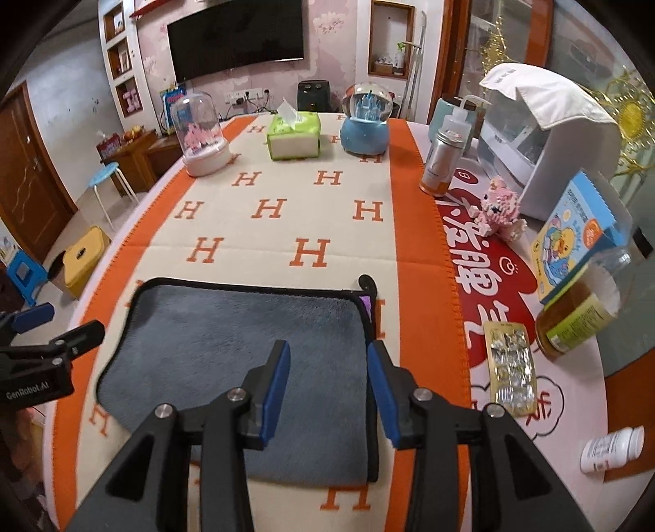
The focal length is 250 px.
the surface at <193, 88> z-depth: 140.9 centimetres.
the surface at <138, 261> z-depth: 30.9 centimetres.
the surface at <400, 256> z-depth: 30.9 centimetres.
the surface at <492, 118> z-depth: 36.9 centimetres.
the surface at <455, 191> z-depth: 40.3 centimetres.
